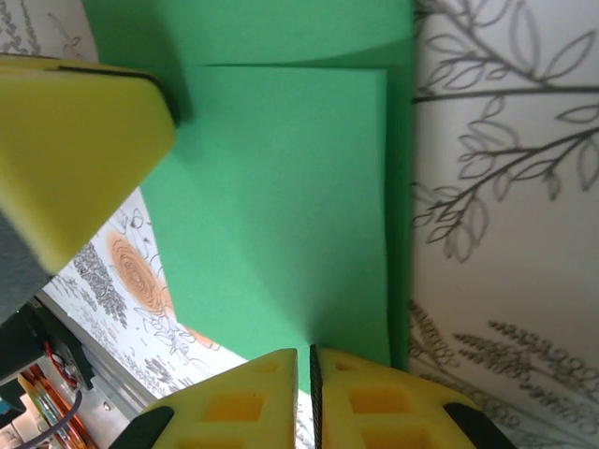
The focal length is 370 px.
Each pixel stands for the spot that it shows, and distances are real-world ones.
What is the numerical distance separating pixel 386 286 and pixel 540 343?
27mm

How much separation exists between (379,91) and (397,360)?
0.188 ft

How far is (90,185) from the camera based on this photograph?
0.068 meters

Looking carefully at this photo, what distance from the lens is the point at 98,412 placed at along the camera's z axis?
1.386 ft

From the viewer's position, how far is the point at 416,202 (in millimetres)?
62

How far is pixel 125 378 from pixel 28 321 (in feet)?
0.587

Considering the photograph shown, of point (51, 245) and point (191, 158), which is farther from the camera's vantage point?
point (191, 158)

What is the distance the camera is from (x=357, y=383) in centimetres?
7.0

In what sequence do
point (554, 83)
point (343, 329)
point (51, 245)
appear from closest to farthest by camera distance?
point (554, 83) → point (51, 245) → point (343, 329)

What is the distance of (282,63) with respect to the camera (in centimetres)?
6.6

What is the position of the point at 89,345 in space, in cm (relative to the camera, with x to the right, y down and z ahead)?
(-18.5, 10.5, 31.4)

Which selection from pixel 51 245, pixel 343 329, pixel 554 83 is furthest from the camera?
pixel 343 329

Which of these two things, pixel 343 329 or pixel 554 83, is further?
pixel 343 329

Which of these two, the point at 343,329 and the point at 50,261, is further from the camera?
the point at 343,329

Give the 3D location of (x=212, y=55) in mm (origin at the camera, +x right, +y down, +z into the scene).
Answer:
(-18, -35, 75)

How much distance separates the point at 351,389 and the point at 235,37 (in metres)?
0.071

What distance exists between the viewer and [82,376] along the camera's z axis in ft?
1.146

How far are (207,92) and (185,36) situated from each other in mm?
12

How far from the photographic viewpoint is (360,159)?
0.064 m

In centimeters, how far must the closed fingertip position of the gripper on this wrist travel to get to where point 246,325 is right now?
2.9

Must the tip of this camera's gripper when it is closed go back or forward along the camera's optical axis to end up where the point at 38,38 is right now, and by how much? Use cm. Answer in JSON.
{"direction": "forward", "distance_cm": 3.2}

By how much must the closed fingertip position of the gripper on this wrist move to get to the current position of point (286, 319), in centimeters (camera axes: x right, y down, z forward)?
(-0.5, -1.0, 0.7)

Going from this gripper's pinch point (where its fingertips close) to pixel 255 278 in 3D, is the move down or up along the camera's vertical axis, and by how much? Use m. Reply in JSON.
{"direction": "up", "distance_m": 0.021}

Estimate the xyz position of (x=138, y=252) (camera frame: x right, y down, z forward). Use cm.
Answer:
(-6.7, 1.1, 15.0)

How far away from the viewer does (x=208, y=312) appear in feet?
0.424

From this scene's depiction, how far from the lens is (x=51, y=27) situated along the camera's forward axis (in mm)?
116
